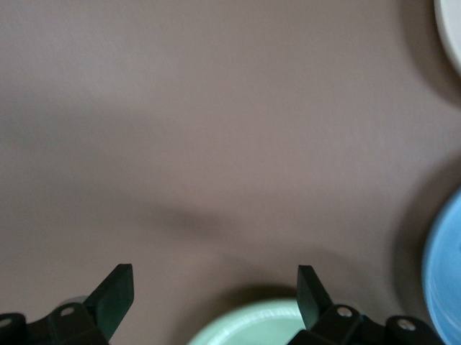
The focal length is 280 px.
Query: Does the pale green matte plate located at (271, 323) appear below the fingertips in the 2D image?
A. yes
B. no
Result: A. yes
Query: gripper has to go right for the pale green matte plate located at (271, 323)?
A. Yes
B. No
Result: A. Yes
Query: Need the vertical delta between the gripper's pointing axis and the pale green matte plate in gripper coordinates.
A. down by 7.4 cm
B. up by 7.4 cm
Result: A. down by 7.4 cm
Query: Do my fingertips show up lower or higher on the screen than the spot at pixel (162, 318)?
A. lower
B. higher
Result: B. higher
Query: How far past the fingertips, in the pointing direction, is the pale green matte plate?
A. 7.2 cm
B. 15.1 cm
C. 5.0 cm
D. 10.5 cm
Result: A. 7.2 cm
